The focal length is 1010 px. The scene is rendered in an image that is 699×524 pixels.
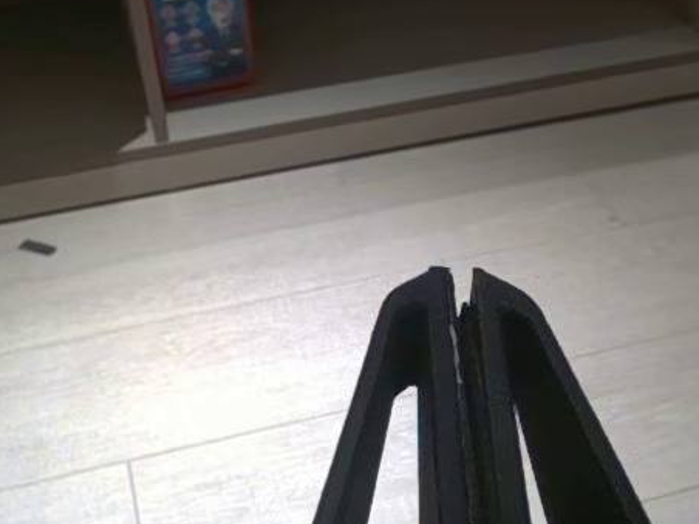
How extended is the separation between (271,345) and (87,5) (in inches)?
29.38

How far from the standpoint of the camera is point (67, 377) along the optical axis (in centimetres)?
106.6

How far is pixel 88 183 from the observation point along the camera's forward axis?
1.284 meters

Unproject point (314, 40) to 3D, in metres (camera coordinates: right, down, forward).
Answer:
(-0.047, -0.317, 1.488)

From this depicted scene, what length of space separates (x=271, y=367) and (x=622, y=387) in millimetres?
367

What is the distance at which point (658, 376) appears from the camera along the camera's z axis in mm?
1042

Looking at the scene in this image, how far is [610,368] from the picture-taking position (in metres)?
1.052

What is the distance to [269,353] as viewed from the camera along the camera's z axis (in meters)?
1.087

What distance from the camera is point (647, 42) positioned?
146.2 cm

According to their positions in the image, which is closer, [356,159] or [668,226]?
[668,226]

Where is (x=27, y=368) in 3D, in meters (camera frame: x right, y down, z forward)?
(-0.344, 0.115, 1.081)

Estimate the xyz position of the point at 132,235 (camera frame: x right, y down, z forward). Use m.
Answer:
(-0.266, -0.031, 1.261)

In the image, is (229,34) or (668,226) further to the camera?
(229,34)

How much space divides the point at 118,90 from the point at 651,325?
76.6 centimetres

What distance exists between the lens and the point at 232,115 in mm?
1339

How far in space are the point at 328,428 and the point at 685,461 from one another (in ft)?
1.141

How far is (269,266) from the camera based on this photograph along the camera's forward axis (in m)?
1.204

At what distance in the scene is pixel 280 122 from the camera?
1.324 metres

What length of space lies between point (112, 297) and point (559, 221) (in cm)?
55.0

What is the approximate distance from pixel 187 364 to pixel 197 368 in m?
0.012
